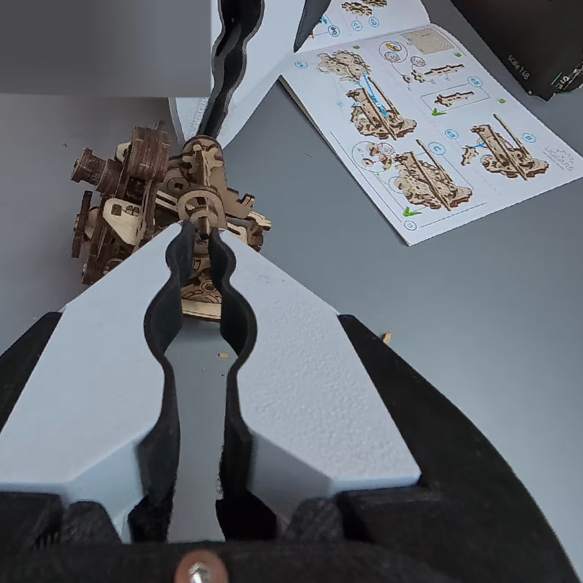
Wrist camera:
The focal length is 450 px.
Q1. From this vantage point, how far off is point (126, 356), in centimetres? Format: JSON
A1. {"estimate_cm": 8.1}

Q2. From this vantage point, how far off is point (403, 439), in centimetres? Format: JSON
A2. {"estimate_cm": 7.6}

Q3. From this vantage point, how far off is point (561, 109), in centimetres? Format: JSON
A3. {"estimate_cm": 32.6}

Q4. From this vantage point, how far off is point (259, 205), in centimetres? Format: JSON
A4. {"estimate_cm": 23.0}

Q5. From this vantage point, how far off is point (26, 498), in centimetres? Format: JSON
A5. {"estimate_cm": 5.8}

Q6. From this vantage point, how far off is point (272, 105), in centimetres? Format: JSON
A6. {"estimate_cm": 26.8}

